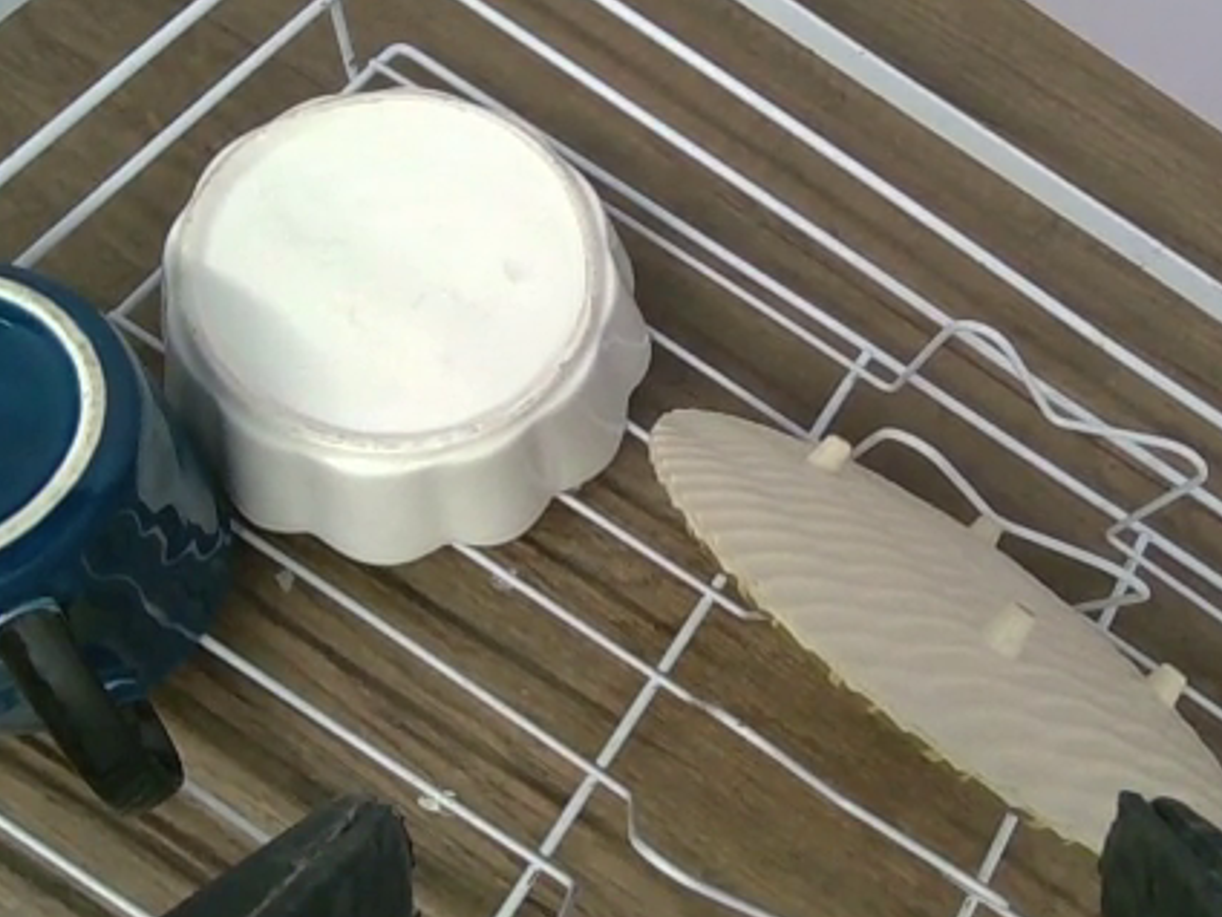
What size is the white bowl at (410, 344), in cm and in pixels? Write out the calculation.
Real size ~ 12.3 cm
Edges: (167, 368), (631, 278)
Size in the image = sqrt((631 - 167)**2 + (368 - 278)**2) = 473 px
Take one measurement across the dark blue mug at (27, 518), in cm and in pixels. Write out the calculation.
Real size ~ 10.7 cm
Edges: (27, 272), (27, 731)
Size in the image = 731 - 272 = 459 px
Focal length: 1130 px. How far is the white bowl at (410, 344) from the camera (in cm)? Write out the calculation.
Depth = focal length * real size / size in the image = 1130 * 12.3 / 473 = 29.4 cm
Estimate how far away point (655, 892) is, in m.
0.321
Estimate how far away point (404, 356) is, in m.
0.292
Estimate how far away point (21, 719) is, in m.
0.261
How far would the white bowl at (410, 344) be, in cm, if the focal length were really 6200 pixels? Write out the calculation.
Depth = focal length * real size / size in the image = 6200 * 12.3 / 473 = 161.2 cm
